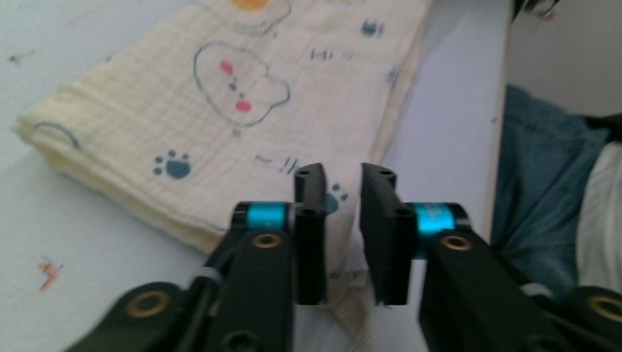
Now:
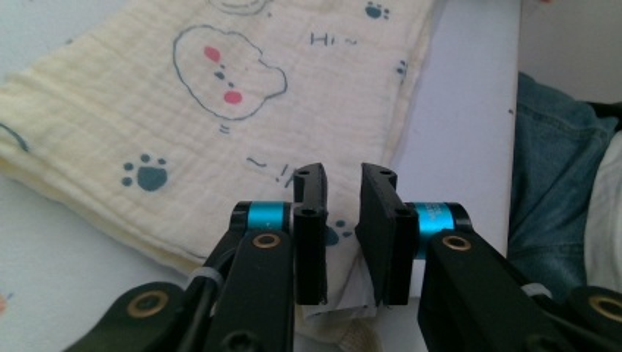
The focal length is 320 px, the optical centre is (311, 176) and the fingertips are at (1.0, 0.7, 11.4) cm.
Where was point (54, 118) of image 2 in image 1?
[99, 121]
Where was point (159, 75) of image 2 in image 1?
[182, 85]
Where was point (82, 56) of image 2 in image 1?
[119, 70]
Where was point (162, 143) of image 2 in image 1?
[185, 141]
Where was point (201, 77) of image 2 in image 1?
[217, 86]
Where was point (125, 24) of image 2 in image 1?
[153, 42]
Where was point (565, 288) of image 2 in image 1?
[563, 287]
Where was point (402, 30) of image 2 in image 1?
[393, 45]
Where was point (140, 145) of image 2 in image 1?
[167, 143]
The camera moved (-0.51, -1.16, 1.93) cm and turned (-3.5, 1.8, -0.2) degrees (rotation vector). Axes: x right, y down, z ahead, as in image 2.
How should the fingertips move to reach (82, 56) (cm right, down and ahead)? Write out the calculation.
Same point in image 1: (119, 70)
Lens distortion: small
Without the rotation = (119, 70) rotated by (3.5, -1.8, 0.2) degrees = (101, 45)
Disparity in x = 101 - 82 = 19 px
Pixels from centre = 101 - 311 = -210 px
Depth = (focal length * move right - pixels from centre * move ahead) / disparity = (320 * (-0.51) - (-210) * 1.93) / 19 = (-163.2 - (-405.3)) / 19 = 242.1 / 19 = 12.7 cm
Right of the camera = (x - centre x) * depth / focal length = (82 - 311) * 12.7 / 320 = -9.1 cm
Down from the camera = (y - centre y) * depth / focal length = (56 - 176) * 12.7 / 320 = -4.8 cm
From the fingertips = (right, down, depth) - fingertips = (-9.1, -4.8, 12.7) - (1.0, 0.7, 11.4) = (-10.1, -5.5, 1.3) cm
Between the fingers? no
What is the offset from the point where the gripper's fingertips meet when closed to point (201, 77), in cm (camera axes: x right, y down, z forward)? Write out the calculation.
Same point in image 1: (217, 86)
Lens distortion: small, but the point shifts too little to triangulate reliably
Depth: about 14.6 cm
Right of the camera = (x - centre x) * depth / focal length = (201 - 311) * 14.6 / 320 = -5.0 cm
Down from the camera = (y - centre y) * depth / focal length = (77 - 176) * 14.6 / 320 = -4.5 cm
From the fingertips = (right, down, depth) - fingertips = (-5.0, -4.5, 14.6) - (1.0, 0.7, 11.4) = (-6.0, -5.2, 3.2) cm
Between the fingers? no
